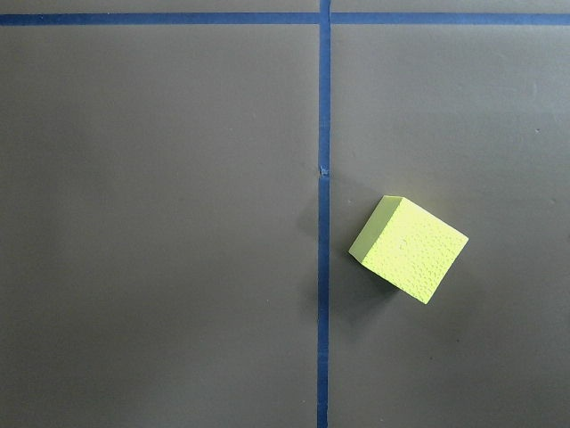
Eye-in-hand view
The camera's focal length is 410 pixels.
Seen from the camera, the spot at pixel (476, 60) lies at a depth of 358 millimeters.
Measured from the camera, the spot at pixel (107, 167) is 363 millimeters away.
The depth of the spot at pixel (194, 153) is 363 millimeters.
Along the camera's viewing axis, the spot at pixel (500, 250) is 369 millimeters out.
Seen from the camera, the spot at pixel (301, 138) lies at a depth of 362 millimeters.
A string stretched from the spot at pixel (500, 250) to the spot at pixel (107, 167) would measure 356 millimeters.
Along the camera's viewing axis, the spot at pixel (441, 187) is 366 millimeters out.
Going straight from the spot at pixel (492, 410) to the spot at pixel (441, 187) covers 211 millimeters.
